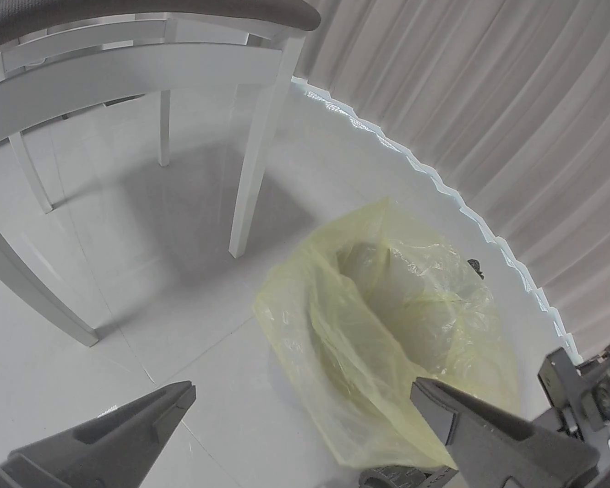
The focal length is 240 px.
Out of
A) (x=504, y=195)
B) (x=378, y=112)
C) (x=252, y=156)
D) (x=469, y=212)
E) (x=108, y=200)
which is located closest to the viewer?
(x=252, y=156)

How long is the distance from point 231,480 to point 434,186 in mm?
1447

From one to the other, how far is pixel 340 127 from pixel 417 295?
116.8cm

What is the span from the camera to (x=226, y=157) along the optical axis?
0.710 metres

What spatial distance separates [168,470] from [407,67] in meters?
1.765

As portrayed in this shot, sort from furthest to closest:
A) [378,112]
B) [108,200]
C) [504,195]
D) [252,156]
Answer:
[378,112]
[504,195]
[108,200]
[252,156]

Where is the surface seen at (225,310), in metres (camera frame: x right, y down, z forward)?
(-0.150, 0.123, 0.419)

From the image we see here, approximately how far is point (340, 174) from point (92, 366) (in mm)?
902

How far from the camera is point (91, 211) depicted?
1.418 ft

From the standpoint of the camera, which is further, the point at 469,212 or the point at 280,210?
the point at 469,212

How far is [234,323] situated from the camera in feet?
1.348

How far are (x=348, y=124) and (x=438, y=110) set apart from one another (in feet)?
1.671

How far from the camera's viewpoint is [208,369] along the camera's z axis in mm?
344

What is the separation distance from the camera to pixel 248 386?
1.148 ft

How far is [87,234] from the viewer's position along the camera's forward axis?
39.8 cm

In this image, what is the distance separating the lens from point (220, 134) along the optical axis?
0.786 metres

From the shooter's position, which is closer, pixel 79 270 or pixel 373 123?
pixel 79 270

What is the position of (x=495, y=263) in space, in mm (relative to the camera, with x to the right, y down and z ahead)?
(950, 76, 992)

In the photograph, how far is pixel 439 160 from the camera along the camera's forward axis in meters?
1.234

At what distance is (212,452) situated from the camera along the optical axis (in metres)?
0.263

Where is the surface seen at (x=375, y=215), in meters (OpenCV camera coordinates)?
(0.082, -0.033, 0.272)

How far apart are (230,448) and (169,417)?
1.113 feet

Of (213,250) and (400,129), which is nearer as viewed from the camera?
(213,250)
